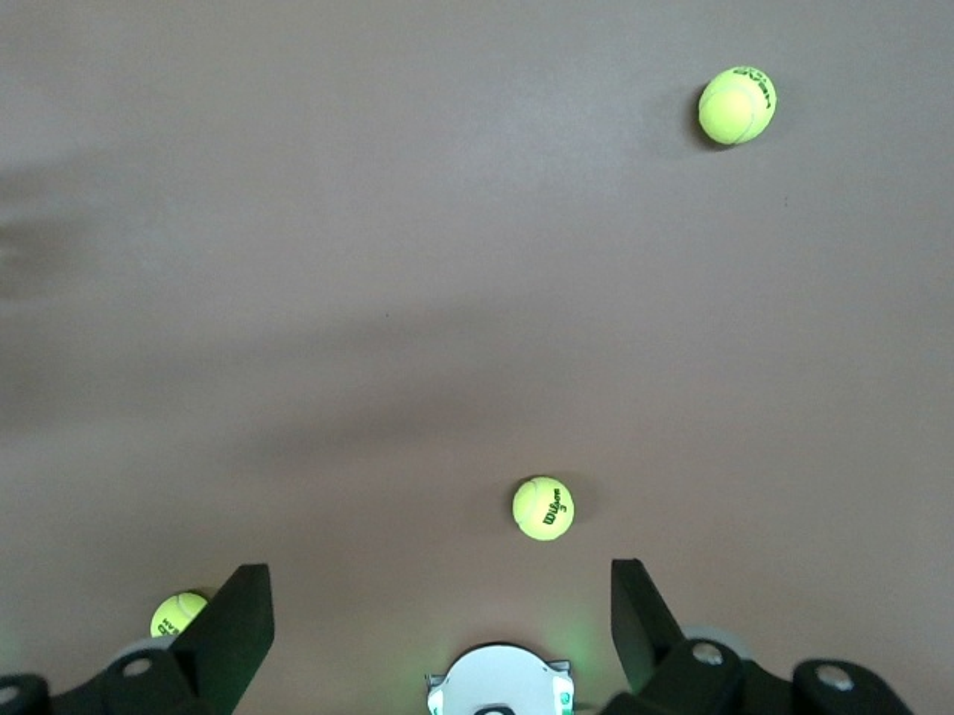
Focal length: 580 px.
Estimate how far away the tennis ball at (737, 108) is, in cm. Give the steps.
Physical size ≈ 6.5 cm
Edges: (737, 67), (737, 143)
Apparent size = 143 - 67 = 76 px
Depth = focal length × physical size / apparent size = 580 × 6.5 / 76 = 49.6 cm
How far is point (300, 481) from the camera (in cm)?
68.2
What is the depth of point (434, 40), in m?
0.56
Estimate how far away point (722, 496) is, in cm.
67.6
